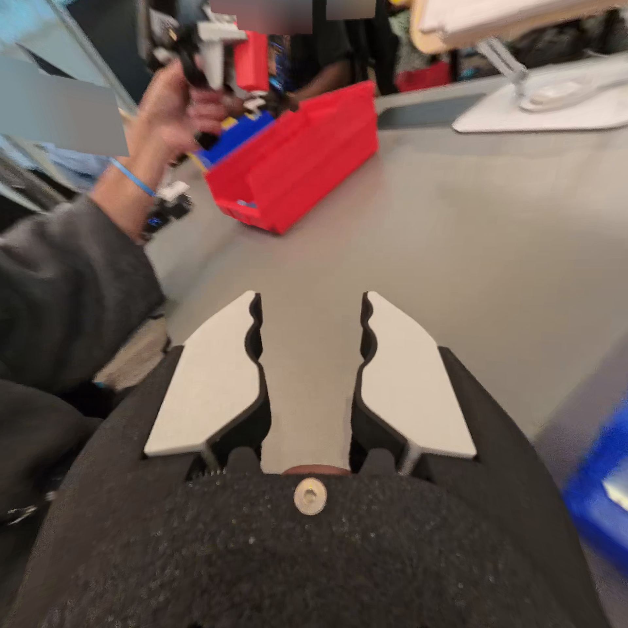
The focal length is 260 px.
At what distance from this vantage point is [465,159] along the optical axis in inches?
14.77

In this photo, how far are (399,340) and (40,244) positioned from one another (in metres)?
0.451

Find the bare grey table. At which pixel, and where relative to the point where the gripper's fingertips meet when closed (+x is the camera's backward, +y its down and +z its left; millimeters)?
(441,254), offset (-137, -53, -137)

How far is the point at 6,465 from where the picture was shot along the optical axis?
23.2cm

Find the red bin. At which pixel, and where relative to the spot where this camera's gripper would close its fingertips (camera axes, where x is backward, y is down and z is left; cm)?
(299, 163), offset (-26.5, -22.4, 2.2)

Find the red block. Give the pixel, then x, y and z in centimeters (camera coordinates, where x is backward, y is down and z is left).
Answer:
(251, 61), at (-32.9, -31.5, 7.8)

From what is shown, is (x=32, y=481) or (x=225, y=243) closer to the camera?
(x=32, y=481)

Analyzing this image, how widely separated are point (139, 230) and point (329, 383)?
0.389m

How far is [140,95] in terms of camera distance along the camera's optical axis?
2859mm

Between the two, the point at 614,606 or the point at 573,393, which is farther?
the point at 573,393

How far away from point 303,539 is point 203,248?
23.58 inches

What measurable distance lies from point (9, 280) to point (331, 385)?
38.2 cm

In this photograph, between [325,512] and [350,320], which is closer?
[325,512]

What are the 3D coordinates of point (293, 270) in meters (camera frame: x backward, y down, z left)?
(-0.377, -0.063, 0.029)

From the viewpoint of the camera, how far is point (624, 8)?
0.816ft

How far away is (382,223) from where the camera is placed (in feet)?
1.177

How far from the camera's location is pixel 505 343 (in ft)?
0.653

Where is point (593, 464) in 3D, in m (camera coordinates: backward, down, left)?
(-0.089, 0.051, -0.095)

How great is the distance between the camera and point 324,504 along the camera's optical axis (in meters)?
0.049

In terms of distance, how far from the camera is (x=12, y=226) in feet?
3.170
